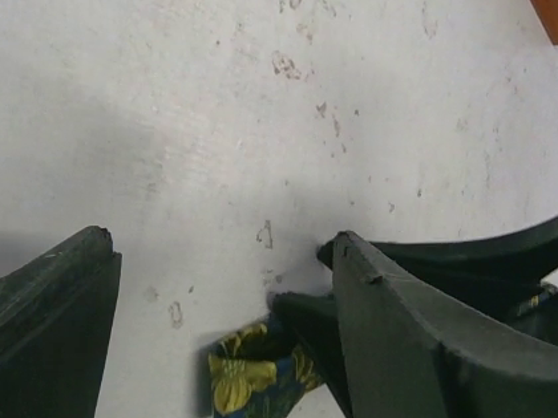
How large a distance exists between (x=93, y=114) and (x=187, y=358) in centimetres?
10.9

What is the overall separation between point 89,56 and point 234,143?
78 mm

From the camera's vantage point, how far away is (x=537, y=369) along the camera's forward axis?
5.9 centimetres

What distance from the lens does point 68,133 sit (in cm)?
18.7

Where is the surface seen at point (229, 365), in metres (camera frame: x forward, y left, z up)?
(0.236, 0.021, -0.063)

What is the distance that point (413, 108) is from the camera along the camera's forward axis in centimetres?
37.0

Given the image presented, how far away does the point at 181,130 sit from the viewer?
8.82 inches

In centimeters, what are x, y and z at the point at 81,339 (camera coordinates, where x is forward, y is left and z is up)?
(11.6, 4.0, -2.6)

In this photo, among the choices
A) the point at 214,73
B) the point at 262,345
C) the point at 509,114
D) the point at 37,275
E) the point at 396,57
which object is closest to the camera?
the point at 37,275

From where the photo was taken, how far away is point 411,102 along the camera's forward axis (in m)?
0.368

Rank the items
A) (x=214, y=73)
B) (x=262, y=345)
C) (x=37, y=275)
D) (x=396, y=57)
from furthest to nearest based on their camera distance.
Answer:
(x=396, y=57) > (x=262, y=345) > (x=214, y=73) > (x=37, y=275)

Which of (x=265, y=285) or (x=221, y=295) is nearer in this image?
(x=221, y=295)

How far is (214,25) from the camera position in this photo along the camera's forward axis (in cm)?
23.1

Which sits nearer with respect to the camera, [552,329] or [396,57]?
[552,329]

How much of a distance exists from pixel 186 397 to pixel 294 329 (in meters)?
0.057

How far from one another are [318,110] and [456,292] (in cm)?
10.9

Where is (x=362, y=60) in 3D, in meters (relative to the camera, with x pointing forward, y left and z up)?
(0.318, -0.045, 0.083)

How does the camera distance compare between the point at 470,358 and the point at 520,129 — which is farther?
the point at 520,129

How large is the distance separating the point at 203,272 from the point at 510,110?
370 millimetres

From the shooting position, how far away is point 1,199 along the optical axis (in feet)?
0.564

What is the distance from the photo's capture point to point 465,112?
0.432 m

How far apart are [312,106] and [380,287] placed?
0.646 ft

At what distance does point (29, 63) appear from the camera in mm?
173
